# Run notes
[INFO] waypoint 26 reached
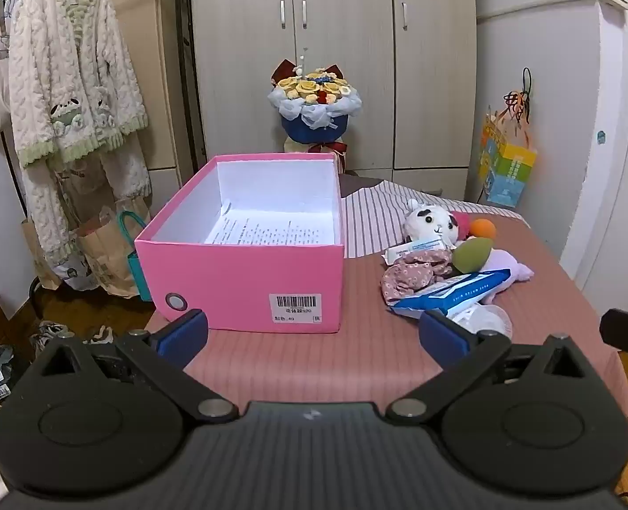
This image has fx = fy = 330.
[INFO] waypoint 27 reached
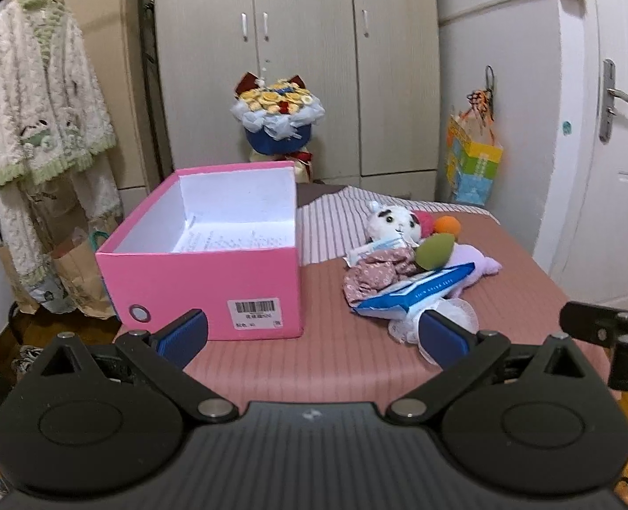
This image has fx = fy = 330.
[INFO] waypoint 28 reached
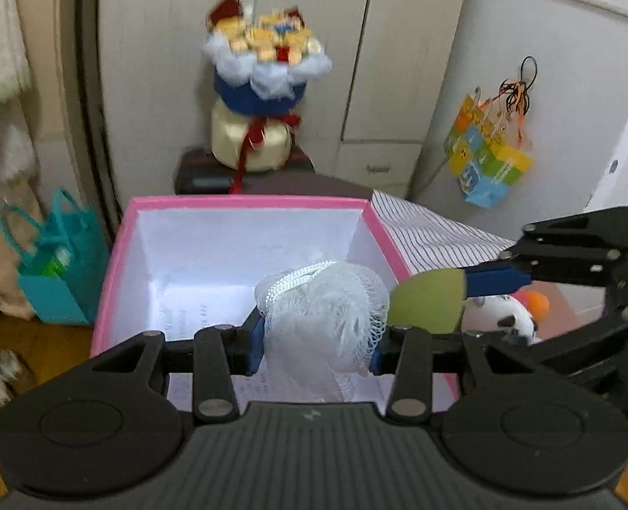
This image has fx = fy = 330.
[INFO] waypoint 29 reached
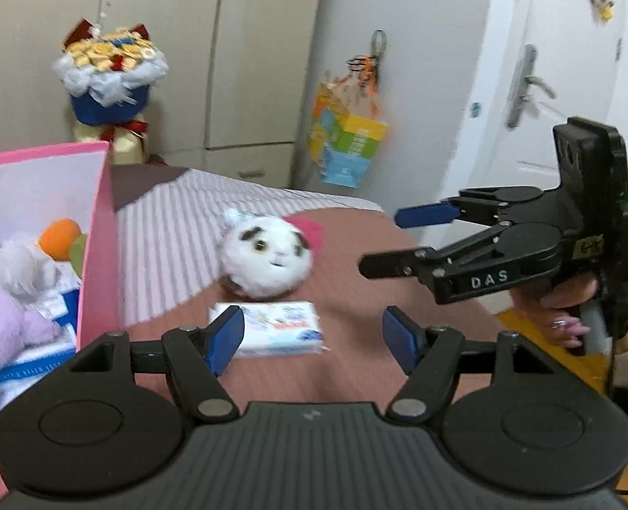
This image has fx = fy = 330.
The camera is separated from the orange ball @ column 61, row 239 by 25 centimetres.
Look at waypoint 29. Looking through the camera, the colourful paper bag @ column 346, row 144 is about 76 centimetres away.
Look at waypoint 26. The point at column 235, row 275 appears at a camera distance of 30 centimetres.
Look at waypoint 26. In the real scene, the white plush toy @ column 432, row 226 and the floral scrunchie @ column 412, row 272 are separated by 9 centimetres, point to point.
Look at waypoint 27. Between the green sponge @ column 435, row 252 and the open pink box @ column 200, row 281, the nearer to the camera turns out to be the open pink box.
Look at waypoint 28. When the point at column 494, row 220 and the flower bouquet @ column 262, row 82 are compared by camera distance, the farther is the point at column 494, row 220.
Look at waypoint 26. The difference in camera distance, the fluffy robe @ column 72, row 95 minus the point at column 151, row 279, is 40 centimetres.
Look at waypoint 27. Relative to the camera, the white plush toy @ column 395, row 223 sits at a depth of 43 centimetres.
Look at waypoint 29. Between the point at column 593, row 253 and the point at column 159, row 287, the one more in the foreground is the point at column 593, row 253.
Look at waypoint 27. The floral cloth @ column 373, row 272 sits 37 centimetres from the camera.
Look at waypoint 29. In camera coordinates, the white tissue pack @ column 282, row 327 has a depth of 24 centimetres.
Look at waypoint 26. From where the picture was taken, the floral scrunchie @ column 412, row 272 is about 36 centimetres away.
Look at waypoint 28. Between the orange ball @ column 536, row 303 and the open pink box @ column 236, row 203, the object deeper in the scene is the orange ball.
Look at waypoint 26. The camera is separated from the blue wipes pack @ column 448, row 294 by 31 centimetres.
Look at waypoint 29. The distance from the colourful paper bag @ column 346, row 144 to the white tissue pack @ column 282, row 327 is 61 centimetres.
